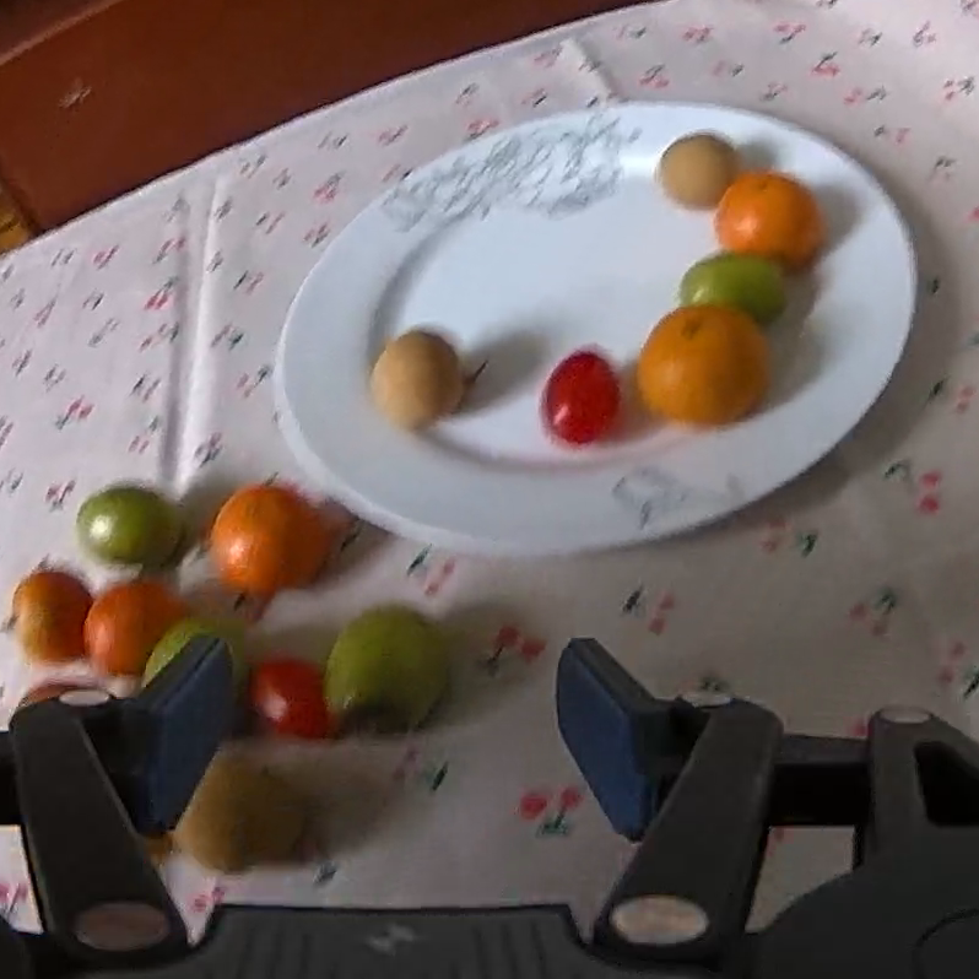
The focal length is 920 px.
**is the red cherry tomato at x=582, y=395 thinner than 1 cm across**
no

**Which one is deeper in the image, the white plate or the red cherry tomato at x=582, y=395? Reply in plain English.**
The white plate is the farther one.

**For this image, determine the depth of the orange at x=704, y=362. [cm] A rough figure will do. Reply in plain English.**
22 cm.

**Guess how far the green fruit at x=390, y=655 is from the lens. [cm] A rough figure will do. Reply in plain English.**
The green fruit at x=390, y=655 sits about 20 cm away.

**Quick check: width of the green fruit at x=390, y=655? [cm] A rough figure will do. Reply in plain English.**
About 3 cm, judging by the image.

